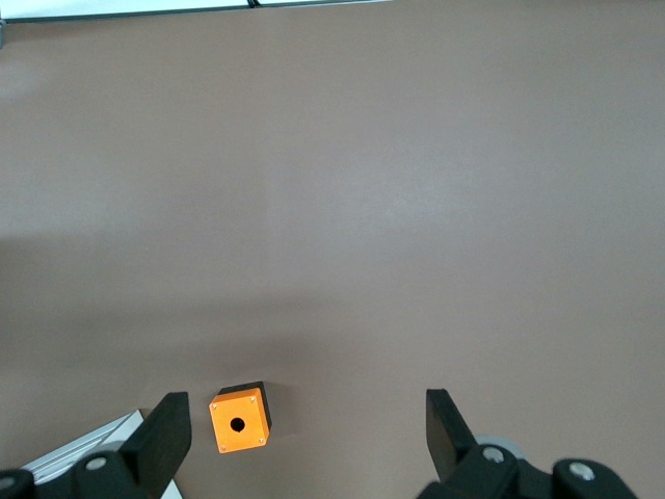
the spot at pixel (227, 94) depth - 63.5 cm.
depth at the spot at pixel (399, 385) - 65.2 cm.
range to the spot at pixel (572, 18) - 62.5 cm.
